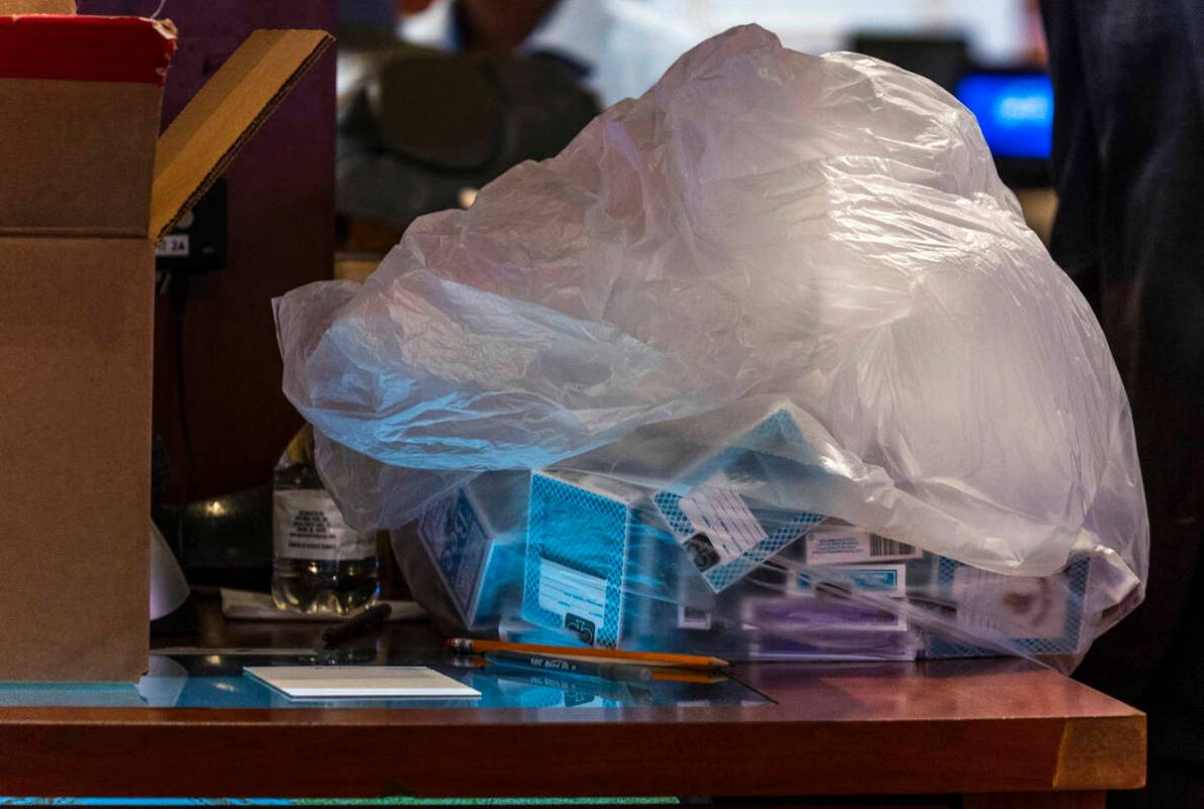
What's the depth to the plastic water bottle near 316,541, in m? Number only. 1.50
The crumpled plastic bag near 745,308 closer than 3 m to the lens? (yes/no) Yes
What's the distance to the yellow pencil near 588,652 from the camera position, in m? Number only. 1.29
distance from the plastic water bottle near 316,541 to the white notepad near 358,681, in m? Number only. 0.28
